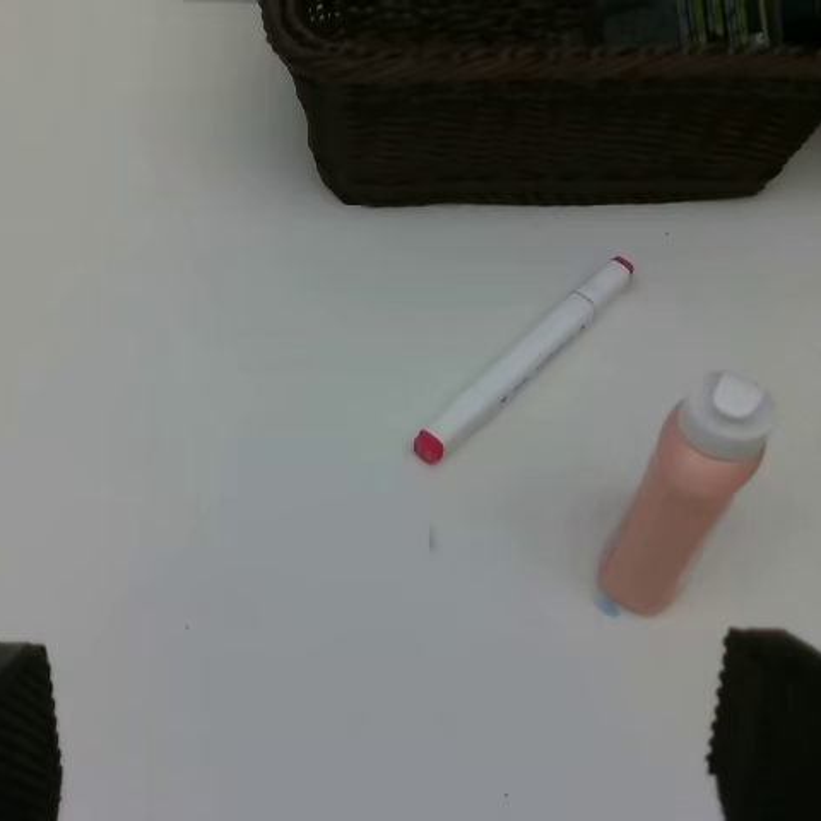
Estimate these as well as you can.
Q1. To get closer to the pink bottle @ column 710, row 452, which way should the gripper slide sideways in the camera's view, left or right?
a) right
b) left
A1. a) right

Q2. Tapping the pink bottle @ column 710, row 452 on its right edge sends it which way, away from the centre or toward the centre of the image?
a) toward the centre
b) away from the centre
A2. a) toward the centre

